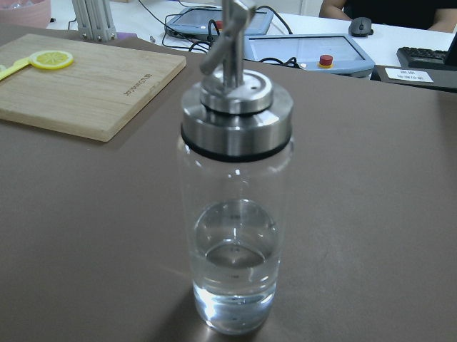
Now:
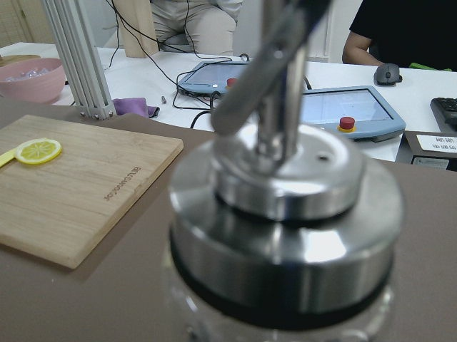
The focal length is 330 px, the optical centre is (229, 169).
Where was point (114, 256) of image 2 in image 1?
[139, 135]
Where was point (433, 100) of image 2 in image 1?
[399, 49]
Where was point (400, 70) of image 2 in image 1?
[372, 25]
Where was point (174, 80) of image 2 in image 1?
[162, 21]
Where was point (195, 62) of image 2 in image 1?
[180, 8]
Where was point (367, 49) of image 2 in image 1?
[342, 8]
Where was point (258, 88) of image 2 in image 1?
moved
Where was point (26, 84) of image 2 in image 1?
[13, 13]
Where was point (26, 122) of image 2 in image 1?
[30, 39]
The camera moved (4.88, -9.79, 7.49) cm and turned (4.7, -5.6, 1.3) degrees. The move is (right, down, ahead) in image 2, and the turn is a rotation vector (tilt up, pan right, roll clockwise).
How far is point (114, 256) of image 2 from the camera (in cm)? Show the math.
Match in image 1: (139, 135)
Lens distortion: small
Without the rotation = (139, 135) rotated by (-4.7, 5.6, -1.3) degrees = (173, 164)
Disparity in y = 164 − 256 = -92 px
Pixels from centre = 164 − 169 = -5 px
Depth = (focal length × move down − pixels from centre × move ahead) / disparity = (330 × (-9.79) − (-5) × 7.49) / (-92) = (-3230.7 − (-37.45)) / (-92) = -3193.25 / (-92) = 34.7 cm
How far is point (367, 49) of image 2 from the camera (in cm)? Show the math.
Match in image 1: (342, 8)
Lens distortion: small
Without the rotation = (342, 8) rotated by (-4.7, 5.6, -1.3) degrees = (371, 32)
Disparity in y = 32 − 49 = -17 px
Pixels from centre = 32 − 169 = -137 px
Depth = (focal length × move down − pixels from centre × move ahead) / disparity = (330 × (-9.79) − (-137) × 7.49) / (-17) = (-3230.7 − (-1026.13)) / (-17) = -2204.57 / (-17) = 129.7 cm
